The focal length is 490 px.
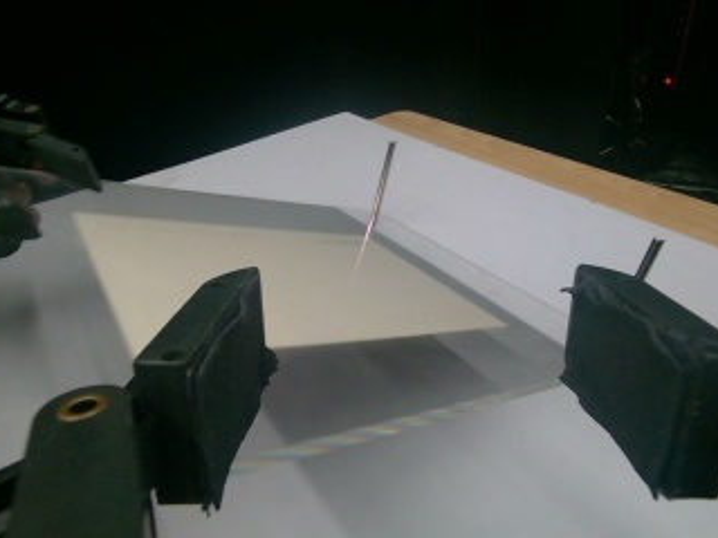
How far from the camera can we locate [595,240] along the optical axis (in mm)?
364

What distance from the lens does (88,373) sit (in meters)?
0.31

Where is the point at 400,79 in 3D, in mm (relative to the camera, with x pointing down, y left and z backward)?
(-491, -108, -1256)

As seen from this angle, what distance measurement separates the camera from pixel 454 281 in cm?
34.2

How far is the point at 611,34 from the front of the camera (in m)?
1.37

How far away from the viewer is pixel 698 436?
66 mm

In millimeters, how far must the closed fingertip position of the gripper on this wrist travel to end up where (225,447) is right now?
54

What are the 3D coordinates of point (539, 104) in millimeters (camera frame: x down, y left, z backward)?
(-533, -584, -1553)

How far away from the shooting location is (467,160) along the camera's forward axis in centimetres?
50.8

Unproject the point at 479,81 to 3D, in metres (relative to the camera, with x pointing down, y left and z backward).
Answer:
(-0.580, -0.372, -1.493)

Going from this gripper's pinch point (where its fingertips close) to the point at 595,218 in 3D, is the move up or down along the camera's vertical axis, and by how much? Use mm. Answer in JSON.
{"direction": "up", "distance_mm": 48}

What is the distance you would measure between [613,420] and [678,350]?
0.02 m

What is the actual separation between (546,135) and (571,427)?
1541 millimetres

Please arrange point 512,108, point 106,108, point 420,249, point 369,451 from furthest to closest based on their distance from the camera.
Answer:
point 512,108
point 106,108
point 420,249
point 369,451

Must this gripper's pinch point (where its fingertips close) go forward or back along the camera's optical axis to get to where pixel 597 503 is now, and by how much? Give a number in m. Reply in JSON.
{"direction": "forward", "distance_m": 0.094}

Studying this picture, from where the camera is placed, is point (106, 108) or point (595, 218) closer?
point (595, 218)

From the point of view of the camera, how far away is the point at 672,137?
1.78m

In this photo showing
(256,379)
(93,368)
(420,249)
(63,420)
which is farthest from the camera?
(420,249)

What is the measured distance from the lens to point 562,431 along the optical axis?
0.24 m

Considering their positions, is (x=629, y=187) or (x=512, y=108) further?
(x=512, y=108)

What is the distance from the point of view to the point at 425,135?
63.0cm

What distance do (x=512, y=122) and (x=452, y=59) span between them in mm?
360

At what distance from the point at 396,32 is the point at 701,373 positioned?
1.29m

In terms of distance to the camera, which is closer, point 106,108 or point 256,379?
point 256,379

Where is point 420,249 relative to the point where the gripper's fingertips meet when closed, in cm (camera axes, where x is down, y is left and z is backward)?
(-2.1, -3.6, -26.9)

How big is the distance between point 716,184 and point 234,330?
6.732 feet

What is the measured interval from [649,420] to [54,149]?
292 millimetres
